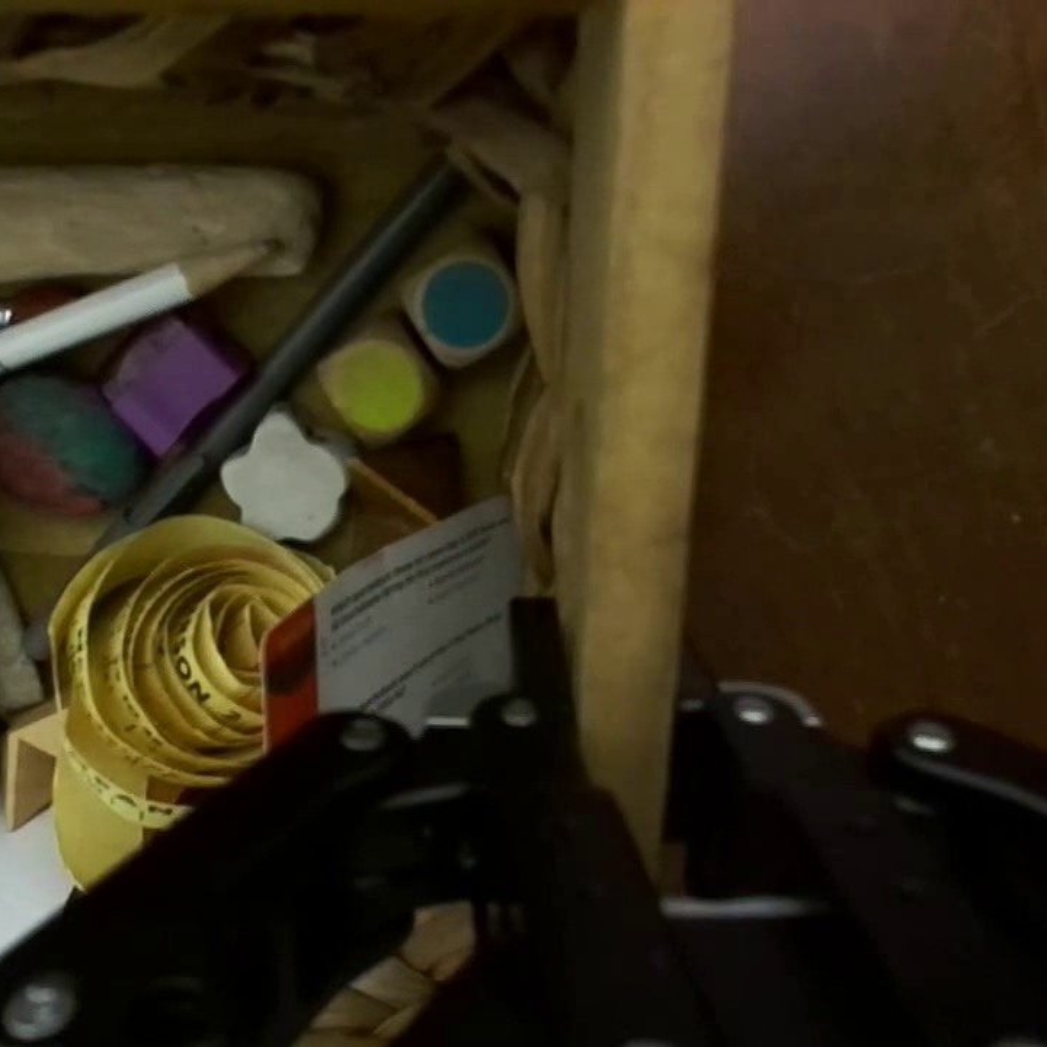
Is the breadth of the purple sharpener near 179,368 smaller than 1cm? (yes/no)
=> No
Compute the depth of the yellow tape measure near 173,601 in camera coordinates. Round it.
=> 21cm
